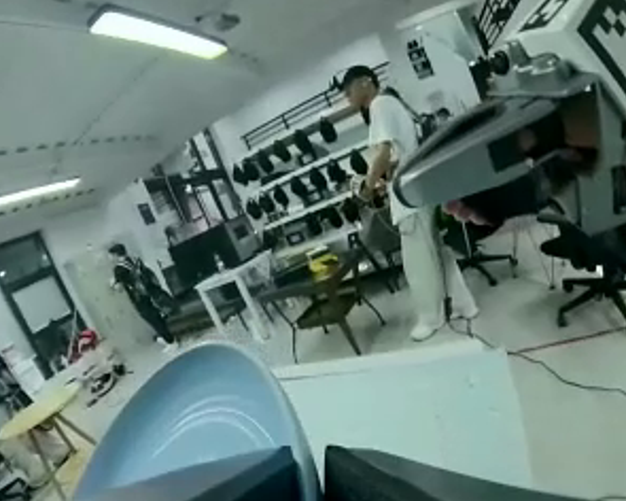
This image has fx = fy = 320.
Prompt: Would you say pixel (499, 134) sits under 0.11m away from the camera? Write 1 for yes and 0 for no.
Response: 0

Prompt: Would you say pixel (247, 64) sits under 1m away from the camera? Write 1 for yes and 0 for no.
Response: 0

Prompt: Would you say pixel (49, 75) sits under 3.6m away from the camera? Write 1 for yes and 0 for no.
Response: 1

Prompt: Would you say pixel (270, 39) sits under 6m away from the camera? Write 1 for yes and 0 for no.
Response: 1

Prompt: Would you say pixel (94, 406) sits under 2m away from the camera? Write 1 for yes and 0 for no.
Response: 0

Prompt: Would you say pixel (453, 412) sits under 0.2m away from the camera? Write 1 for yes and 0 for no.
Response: 0

